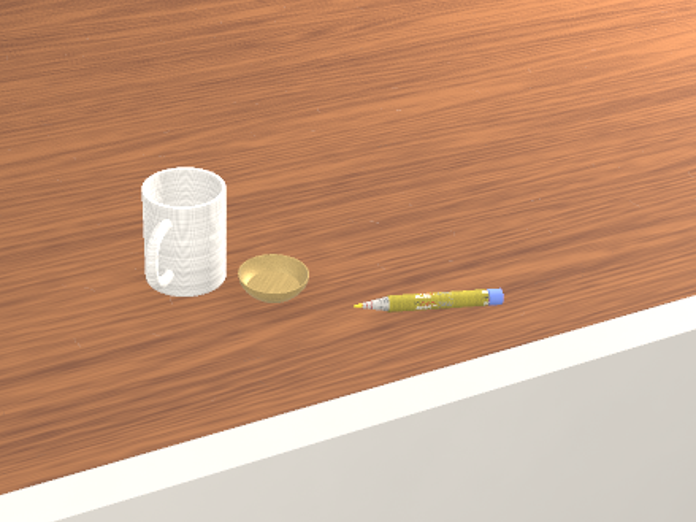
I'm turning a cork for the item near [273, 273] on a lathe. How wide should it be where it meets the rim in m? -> 0.058
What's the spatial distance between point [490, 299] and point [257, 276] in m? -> 0.200
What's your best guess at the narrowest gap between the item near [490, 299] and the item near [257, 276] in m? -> 0.044
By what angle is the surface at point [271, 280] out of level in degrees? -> 1
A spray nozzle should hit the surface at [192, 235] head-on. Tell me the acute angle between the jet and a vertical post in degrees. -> 90
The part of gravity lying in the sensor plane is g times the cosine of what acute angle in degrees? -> 33
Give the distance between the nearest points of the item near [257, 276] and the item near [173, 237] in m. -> 0.015
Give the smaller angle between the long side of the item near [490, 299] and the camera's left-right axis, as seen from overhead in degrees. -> 11
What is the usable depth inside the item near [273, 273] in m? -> 0.013
